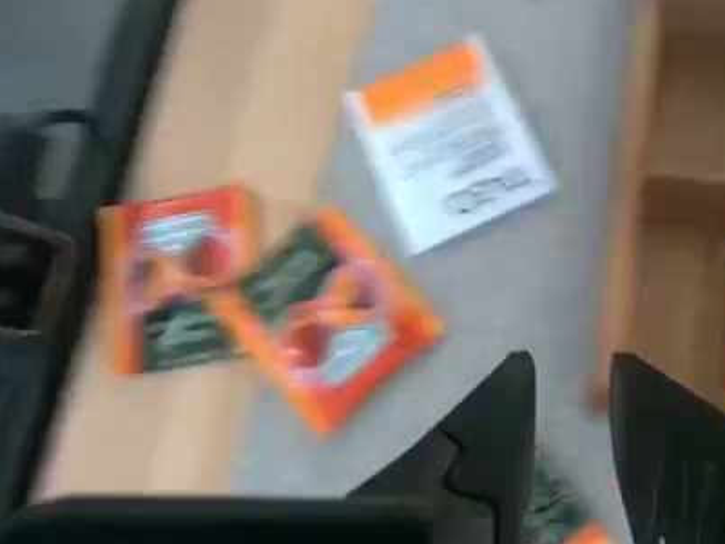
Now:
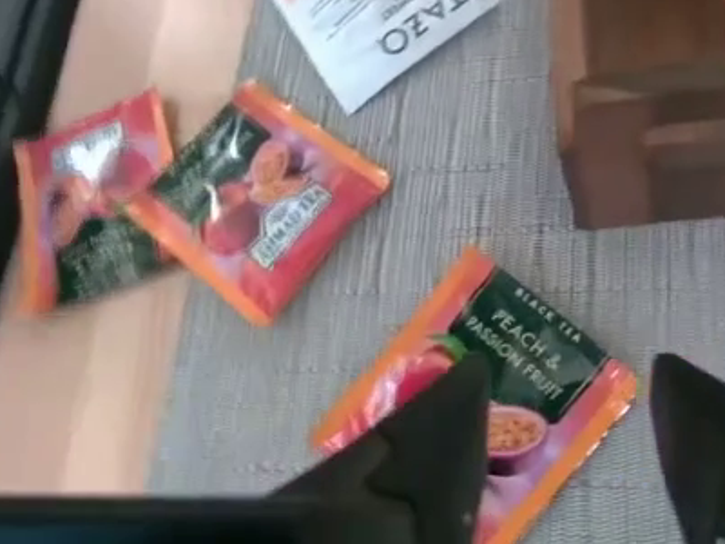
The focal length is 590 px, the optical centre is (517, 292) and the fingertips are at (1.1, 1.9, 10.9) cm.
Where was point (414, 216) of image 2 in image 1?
[461, 368]
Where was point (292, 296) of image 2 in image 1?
[351, 414]
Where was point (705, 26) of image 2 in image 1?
[716, 267]
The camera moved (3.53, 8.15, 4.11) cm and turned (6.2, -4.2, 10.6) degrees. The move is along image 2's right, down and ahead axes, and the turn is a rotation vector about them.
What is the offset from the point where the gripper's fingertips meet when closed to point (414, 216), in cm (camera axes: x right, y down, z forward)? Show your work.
Same point in image 1: (461, 368)
Lens distortion: small
Corrected for the turn = (461, 368) rotated by (-6.2, 4.2, -10.6) degrees = (525, 439)
Disparity in y = 439 - 216 = 223 px
Pixels from centre = 439 - 292 = 147 px
Depth = (focal length * move down - pixels from centre * move ahead) / disparity = (590 * 8.15 - 147 * 4.11) / 223 = (4808.5 - 604.17) / 223 = 4204.33 / 223 = 18.9 cm
Right of the camera = (x - centre x) * depth / focal length = (414 - 517) * 18.9 / 590 = -3.3 cm
Down from the camera = (y - centre y) * depth / focal length = (216 - 292) * 18.9 / 590 = -2.4 cm
From the fingertips = (right, down, depth) - fingertips = (-3.3, -2.4, 18.9) - (1.1, 1.9, 10.9) = (-4.4, -4.3, 8.0) cm
Would closing now pinch that exact spot? no
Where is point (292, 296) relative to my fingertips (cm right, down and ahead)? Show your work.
Same point in image 1: (351, 414)
Lens distortion: small
Corrected for the turn = (351, 414) rotated by (-6.2, 4.2, -10.6) degrees = (424, 505)
Disparity in y = 505 - 296 = 209 px
Pixels from centre = 505 - 292 = 213 px
Depth = (focal length * move down - pixels from centre * move ahead) / disparity = (590 * 8.15 - 213 * 4.11) / 209 = (4808.5 - 875.43) / 209 = 3933.07 / 209 = 18.8 cm
Right of the camera = (x - centre x) * depth / focal length = (292 - 517) * 18.8 / 590 = -7.2 cm
Down from the camera = (y - centre y) * depth / focal length = (296 - 292) * 18.8 / 590 = 0.1 cm
From the fingertips = (right, down, depth) - fingertips = (-7.2, 0.1, 18.8) - (1.1, 1.9, 10.9) = (-8.3, -1.8, 7.9) cm
Would closing now pinch that exact spot? no
